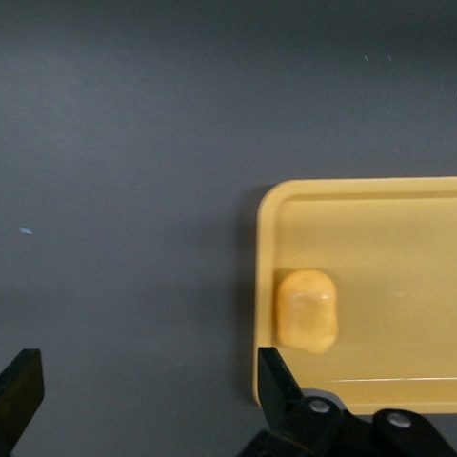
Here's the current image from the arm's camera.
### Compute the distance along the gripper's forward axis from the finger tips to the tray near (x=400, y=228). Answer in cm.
22.7

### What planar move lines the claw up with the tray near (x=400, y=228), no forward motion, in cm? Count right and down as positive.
24.8, -4.6

